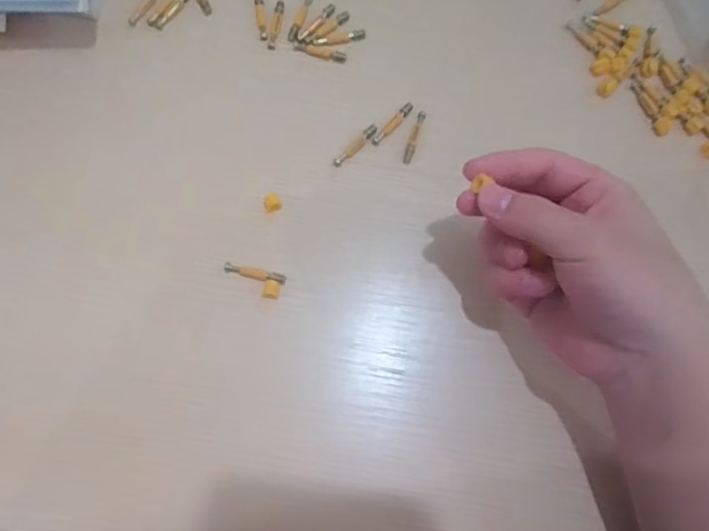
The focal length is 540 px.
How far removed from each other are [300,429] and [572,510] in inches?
6.64

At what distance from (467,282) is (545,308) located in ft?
0.21

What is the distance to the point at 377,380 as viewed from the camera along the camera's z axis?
34.7 centimetres

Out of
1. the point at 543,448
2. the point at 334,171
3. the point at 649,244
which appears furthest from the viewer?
the point at 334,171

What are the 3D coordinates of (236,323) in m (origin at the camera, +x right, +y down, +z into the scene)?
(-0.077, 0.038, 0.349)

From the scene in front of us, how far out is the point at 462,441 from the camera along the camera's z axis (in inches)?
12.90

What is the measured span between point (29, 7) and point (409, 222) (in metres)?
0.29

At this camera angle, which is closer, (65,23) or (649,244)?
(649,244)

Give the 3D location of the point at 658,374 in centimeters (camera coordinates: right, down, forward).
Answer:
(13.7, 4.9, 24.4)

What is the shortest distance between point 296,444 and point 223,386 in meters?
0.06

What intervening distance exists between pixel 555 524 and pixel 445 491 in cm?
6.6

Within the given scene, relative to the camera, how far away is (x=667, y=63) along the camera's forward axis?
397 millimetres

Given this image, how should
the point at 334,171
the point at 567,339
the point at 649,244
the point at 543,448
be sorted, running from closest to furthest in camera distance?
the point at 649,244 → the point at 567,339 → the point at 543,448 → the point at 334,171

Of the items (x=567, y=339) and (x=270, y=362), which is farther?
(x=270, y=362)

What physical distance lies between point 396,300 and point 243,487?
0.15m

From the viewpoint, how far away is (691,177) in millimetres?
377

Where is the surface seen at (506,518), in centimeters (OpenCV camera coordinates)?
(8.9, 14.9, 31.7)

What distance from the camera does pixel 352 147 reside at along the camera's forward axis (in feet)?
1.23

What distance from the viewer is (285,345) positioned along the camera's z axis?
0.35m

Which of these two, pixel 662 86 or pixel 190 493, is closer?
pixel 190 493

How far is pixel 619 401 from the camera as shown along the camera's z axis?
0.27 metres

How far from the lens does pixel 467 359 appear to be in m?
0.34

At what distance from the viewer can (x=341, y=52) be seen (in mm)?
391
